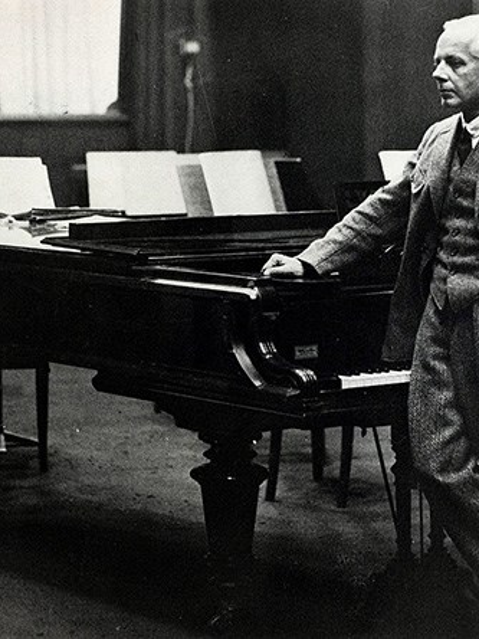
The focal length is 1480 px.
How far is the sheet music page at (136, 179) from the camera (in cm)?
549.2
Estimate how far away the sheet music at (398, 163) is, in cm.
511.7
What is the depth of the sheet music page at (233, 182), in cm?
551.6
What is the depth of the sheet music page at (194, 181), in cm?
544.9
